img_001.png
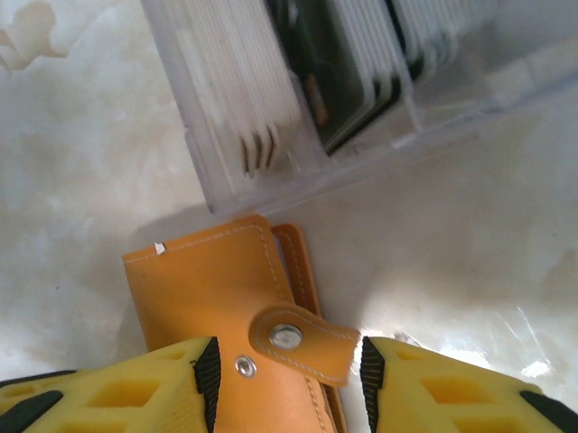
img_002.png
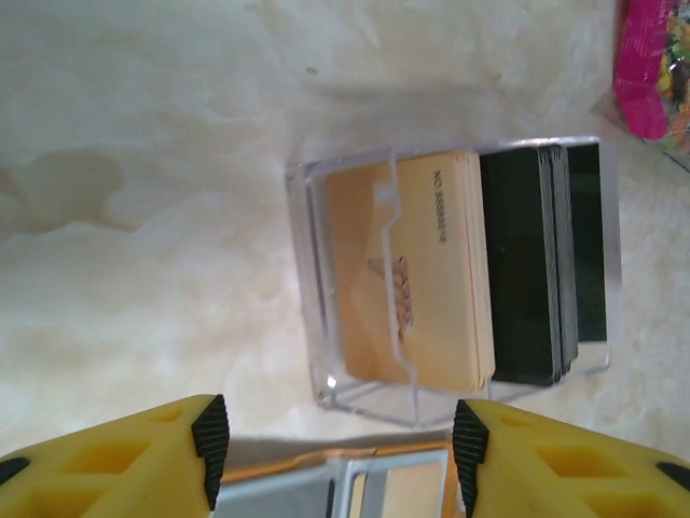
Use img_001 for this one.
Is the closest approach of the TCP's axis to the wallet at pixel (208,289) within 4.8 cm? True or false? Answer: true
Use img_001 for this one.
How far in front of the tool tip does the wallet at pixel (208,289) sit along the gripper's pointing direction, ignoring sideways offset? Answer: 3.6 cm
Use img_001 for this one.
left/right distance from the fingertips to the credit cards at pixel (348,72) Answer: right: 1.0 cm
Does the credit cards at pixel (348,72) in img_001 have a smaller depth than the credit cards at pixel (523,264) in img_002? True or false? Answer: true
